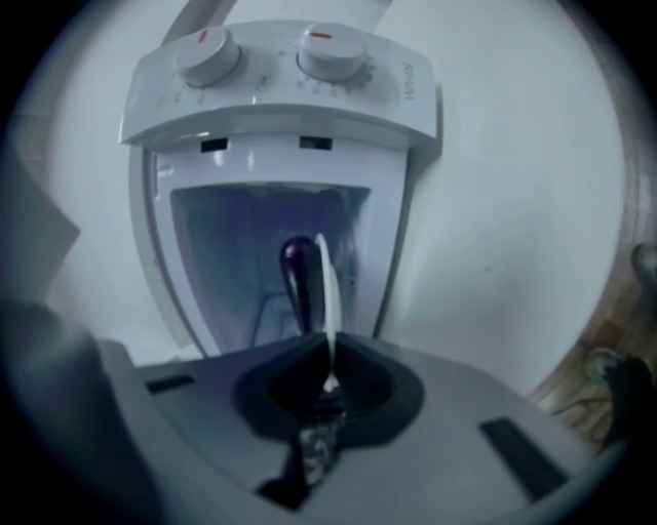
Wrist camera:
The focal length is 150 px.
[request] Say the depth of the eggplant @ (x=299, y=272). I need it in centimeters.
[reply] Somewhere near 13.7 centimeters.
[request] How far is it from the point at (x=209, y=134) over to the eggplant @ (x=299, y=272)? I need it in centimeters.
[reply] Best guess: 13.4 centimeters.
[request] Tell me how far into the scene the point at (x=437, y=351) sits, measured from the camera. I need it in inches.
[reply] 4.3 inches or so.
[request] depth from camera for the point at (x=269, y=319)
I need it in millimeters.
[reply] About 357 millimeters.
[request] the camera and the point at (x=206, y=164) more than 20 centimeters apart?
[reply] No.
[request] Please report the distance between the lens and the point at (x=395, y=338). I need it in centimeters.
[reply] It's 17.3 centimeters away.
